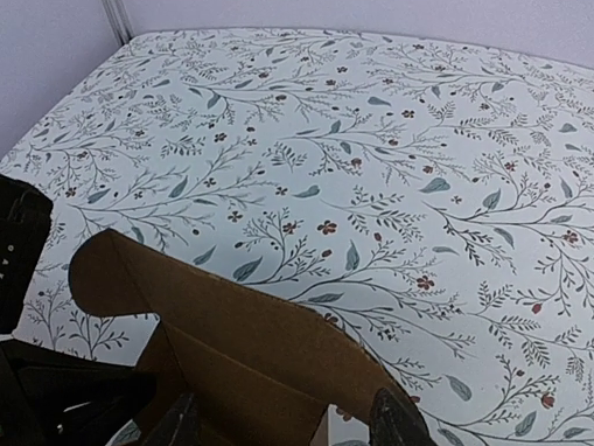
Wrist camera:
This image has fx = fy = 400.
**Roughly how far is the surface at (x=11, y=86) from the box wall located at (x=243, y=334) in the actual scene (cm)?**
70.6

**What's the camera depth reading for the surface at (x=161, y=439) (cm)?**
7.0

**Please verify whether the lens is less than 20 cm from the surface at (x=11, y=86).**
No

